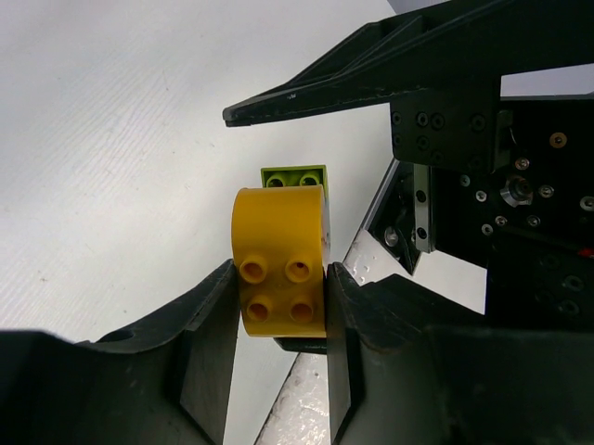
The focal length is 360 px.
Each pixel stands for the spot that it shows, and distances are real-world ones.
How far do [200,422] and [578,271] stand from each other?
12.6 cm

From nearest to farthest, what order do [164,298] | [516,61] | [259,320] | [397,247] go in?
[516,61] < [259,320] < [164,298] < [397,247]

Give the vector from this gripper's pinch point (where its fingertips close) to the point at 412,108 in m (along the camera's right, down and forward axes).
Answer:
(0.056, -0.068, 0.003)

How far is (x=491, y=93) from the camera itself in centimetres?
12.2

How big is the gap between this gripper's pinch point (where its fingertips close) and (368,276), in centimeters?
36.8

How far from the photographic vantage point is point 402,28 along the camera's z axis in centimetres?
12.9

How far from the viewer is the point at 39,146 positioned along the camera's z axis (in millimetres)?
290

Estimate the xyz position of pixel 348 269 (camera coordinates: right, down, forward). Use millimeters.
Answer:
(73, 54, 479)

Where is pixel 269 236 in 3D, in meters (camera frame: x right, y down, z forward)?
(-0.008, 0.003, 0.126)

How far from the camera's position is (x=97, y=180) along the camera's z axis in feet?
1.028

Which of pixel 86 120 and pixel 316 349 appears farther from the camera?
pixel 86 120

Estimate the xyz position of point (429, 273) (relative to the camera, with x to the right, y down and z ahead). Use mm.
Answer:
(217, 72, 578)

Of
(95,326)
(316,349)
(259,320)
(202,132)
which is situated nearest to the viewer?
(259,320)

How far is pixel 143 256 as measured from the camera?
331 millimetres

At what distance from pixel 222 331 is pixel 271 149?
33.4cm

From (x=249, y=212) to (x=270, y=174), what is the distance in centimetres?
4.9

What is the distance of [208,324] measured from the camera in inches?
3.66

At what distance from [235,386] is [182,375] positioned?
13.11 inches

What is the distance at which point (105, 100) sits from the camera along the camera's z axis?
1.051 ft

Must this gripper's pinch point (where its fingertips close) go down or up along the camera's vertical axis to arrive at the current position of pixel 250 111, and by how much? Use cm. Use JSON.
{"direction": "up", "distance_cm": 5.5}

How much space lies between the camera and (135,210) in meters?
0.329

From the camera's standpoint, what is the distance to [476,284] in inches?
25.94

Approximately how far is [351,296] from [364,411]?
41 millimetres

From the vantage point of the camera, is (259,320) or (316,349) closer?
(259,320)

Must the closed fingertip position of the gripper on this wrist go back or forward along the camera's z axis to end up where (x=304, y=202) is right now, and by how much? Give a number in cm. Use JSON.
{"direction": "back", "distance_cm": 1.9}

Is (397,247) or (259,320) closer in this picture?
(259,320)

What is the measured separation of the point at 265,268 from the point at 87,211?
0.810ft
